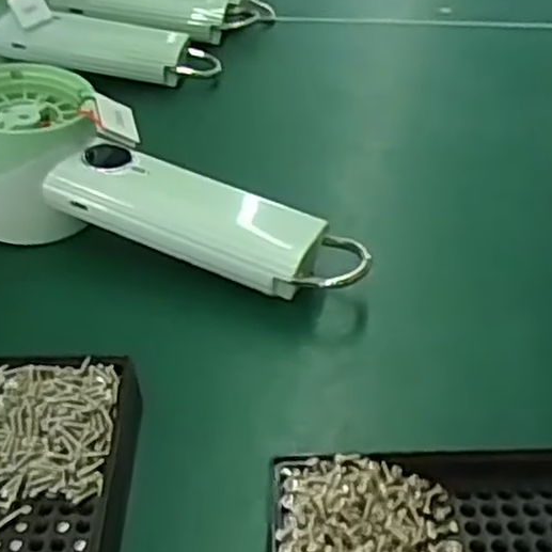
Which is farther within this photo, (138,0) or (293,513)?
(138,0)

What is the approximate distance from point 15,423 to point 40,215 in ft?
0.419

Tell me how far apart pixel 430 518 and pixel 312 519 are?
38 millimetres

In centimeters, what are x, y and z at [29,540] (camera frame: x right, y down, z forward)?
(-7.0, 7.6, 22.6)

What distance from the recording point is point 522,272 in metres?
0.344

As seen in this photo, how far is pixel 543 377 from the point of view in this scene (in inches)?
11.46

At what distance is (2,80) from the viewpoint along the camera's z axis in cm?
36.8

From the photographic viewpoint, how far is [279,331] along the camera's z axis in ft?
1.062

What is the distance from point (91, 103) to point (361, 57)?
0.249 metres

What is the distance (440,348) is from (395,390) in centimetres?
2.9

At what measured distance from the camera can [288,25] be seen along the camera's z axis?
593mm

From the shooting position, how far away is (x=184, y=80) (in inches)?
19.73

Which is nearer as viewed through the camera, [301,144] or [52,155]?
[52,155]

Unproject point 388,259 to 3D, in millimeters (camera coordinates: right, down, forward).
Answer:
(50, -7, 355)

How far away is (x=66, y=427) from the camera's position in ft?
0.825

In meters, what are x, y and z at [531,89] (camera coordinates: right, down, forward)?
(0.151, -0.111, 0.477)

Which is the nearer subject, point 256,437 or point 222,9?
point 256,437

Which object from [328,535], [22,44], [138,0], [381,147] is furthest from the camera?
[138,0]

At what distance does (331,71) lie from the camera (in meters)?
0.518

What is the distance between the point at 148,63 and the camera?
497 mm

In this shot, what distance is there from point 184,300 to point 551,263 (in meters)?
0.158

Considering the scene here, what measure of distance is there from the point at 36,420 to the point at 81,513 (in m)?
0.036

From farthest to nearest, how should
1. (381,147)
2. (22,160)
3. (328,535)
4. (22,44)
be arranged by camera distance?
(22,44)
(381,147)
(22,160)
(328,535)
